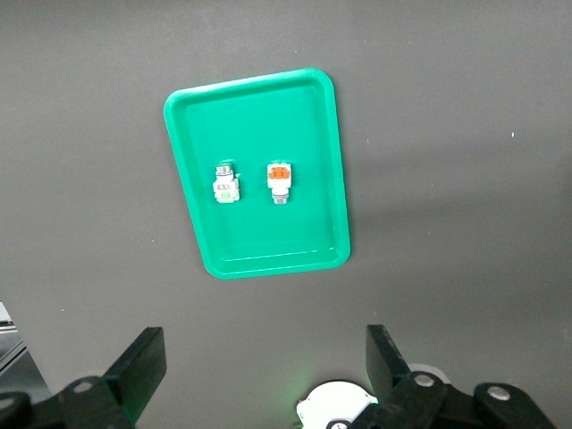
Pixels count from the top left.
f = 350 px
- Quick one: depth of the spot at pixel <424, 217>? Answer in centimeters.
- 60.1 cm
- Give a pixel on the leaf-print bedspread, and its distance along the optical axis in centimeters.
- leaf-print bedspread not found
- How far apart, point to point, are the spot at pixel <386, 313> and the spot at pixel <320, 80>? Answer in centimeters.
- 44.9 cm
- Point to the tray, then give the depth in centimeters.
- <269, 125>, 56.2 cm
